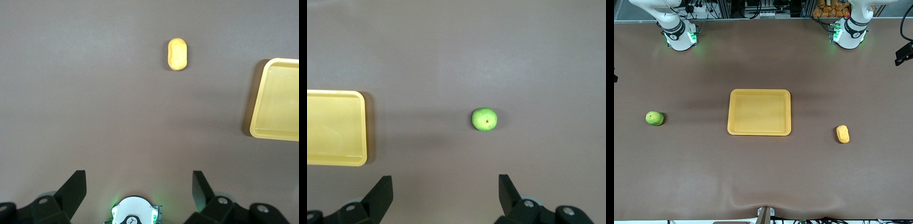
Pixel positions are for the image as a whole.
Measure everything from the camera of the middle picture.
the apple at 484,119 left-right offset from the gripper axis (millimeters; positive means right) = 96
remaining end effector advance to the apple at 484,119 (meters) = 0.382
